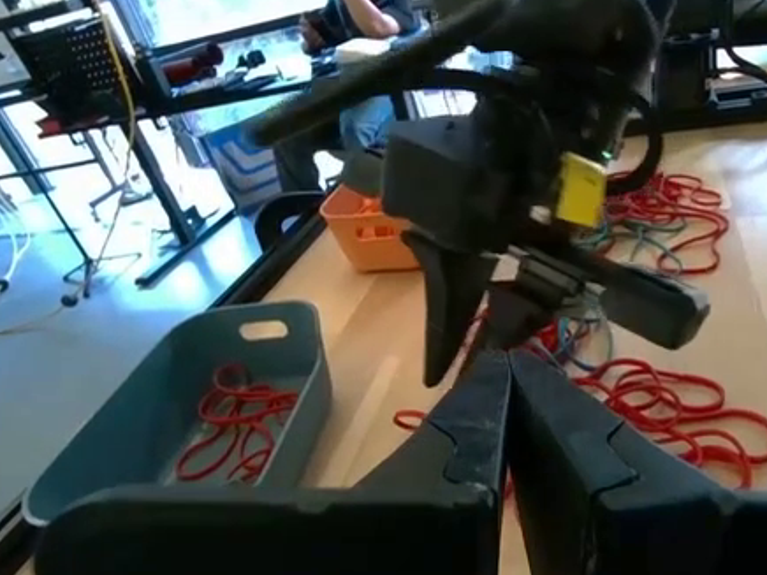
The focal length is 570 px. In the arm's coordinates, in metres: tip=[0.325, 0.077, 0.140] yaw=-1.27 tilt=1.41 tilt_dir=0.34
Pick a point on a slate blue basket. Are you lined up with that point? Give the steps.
Slate blue basket: at (138, 435)
Spot straight below the gripper: below the image
Gap right in the image ≈ -0.225 m
Gap up in the image ≈ 0.147 m
Image right, in the arm's axes = (cos(yaw), sin(yaw)) = (cos(-1.27), sin(-1.27)) = (0.296, -0.955)
Image up, in the arm's axes = (-sin(yaw), cos(yaw)) = (0.955, 0.296)
Move = gap right · image right + gap up · image up = -0.225 · (0.296, -0.955) + 0.147 · (0.955, 0.296) = (0.074, 0.258) m
New position = tip + move = (0.325, 0.077) + (0.074, 0.258) = (0.399, 0.335) m
Length of the move = √(0.074² + 0.258²) = 0.268 m
Lined up (within 0.02 m)? 0.268 ≥ 0.02, so no
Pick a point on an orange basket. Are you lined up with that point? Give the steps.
Orange basket: at (368, 232)
Spot straight below the gripper: below the image
Gap right in the image ≈ -0.110 m
Gap up in the image ≈ 0.330 m
Image right, in the arm's axes = (cos(yaw), sin(yaw)) = (cos(-1.27), sin(-1.27)) = (0.296, -0.955)
Image up, in the arm's axes = (-sin(yaw), cos(yaw)) = (0.955, 0.296)
Move = gap right · image right + gap up · image up = -0.110 · (0.296, -0.955) + 0.330 · (0.955, 0.296) = (0.283, 0.203) m
New position = tip + move = (0.325, 0.077) + (0.283, 0.203) = (0.608, 0.280) m
Length of the move = √(0.283² + 0.203²) = 0.348 m
Lined up (within 0.02 m)? 0.348 ≥ 0.02, so no
